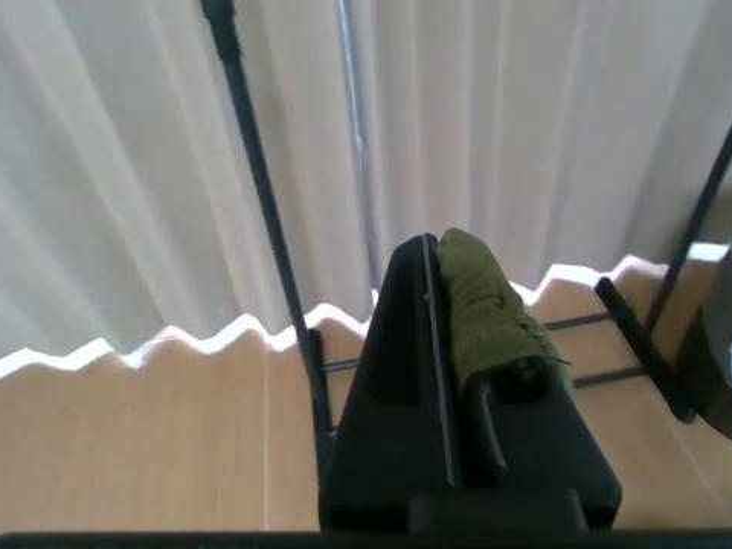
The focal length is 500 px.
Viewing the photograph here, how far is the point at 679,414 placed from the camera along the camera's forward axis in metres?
0.960

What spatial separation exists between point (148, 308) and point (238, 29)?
690 millimetres

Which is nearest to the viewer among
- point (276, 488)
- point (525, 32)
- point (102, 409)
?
point (525, 32)

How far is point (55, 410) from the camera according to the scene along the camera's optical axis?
1.145 meters

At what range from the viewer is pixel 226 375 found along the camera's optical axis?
1163 millimetres

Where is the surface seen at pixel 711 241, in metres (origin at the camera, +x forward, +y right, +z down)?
(1.230, 0.895, -0.086)

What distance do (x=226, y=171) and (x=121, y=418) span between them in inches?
23.91

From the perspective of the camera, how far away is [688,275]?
3.966 ft

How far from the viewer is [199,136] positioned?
2.870 feet

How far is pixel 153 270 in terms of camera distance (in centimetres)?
108.2

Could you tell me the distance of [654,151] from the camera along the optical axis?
986 millimetres

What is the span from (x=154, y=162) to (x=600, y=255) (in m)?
1.004

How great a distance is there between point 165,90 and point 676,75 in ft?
2.921

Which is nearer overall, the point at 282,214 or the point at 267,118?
the point at 267,118

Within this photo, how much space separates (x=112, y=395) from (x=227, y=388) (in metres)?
0.262

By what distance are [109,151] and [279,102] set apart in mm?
294

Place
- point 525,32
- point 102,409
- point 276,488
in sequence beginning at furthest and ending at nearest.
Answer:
point 102,409
point 276,488
point 525,32

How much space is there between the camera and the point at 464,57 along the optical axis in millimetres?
802

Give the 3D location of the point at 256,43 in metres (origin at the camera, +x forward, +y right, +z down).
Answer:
(0.793, -0.171, -0.364)

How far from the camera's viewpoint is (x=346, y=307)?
121.0cm

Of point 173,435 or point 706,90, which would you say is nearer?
point 706,90

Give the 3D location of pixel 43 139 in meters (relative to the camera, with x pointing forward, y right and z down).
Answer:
(0.859, -0.534, -0.224)

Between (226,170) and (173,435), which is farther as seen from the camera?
(173,435)
